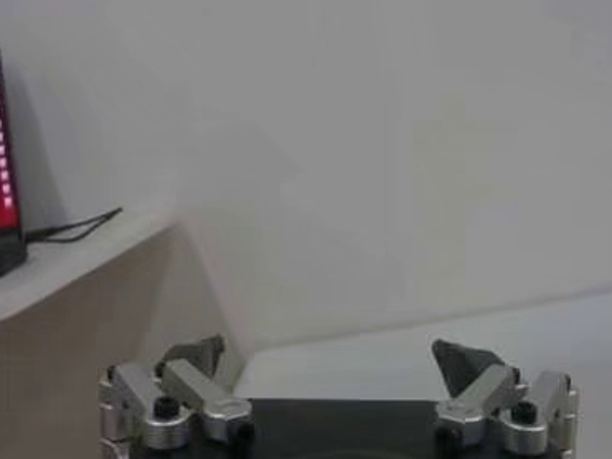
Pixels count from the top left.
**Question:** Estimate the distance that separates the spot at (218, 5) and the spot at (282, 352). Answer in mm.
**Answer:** 416 millimetres.

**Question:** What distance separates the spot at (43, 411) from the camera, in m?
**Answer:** 0.791 metres.

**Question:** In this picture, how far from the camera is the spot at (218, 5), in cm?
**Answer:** 64.3 centimetres.

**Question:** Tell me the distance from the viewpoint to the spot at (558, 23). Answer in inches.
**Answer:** 22.8 inches.

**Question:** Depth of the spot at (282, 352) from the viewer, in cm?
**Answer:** 63.9 centimetres.

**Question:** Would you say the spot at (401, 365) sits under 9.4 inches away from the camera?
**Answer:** No.

